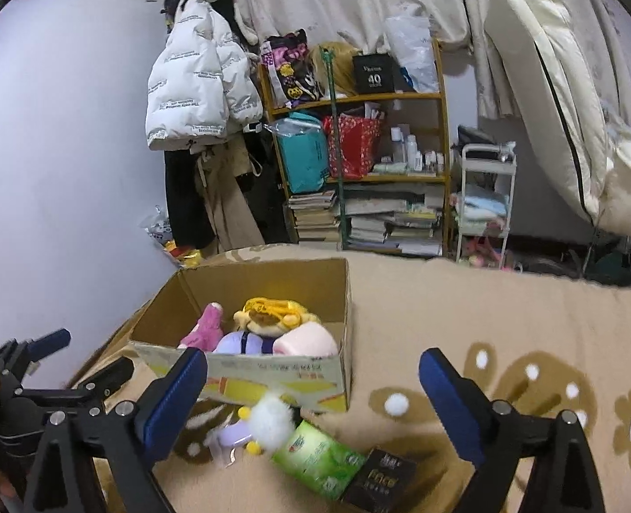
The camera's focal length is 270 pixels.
What's the camera-distance offset of the spot at pixel (250, 60) beyond the spot at pixel (225, 390) (millimetres)? approx. 611 millimeters
Which is the more distant of the spot at pixel (339, 323) and the spot at pixel (350, 447)? the spot at pixel (339, 323)
The spot at pixel (339, 323) from the spot at pixel (386, 186), distance (millimetres)? approx. 853 millimeters
Please compute the straight-line distance between the spot at pixel (397, 208) and the spot at pixel (225, 390). Report lengths in millimetres. approx. 1000 millimeters
Depth to the spot at pixel (236, 181), please. Report lengths in millimetres. approx. 1134 millimeters
i need the depth for the spot at pixel (397, 208)
Report lengths in millimetres. approx. 1094 millimeters
Distance of the spot at pixel (236, 181) relative to the spot at pixel (350, 447) (millimetres)? approx. 1114 millimeters
Under 500 millimeters from the camera, the spot at pixel (386, 186)? Return a boolean. false
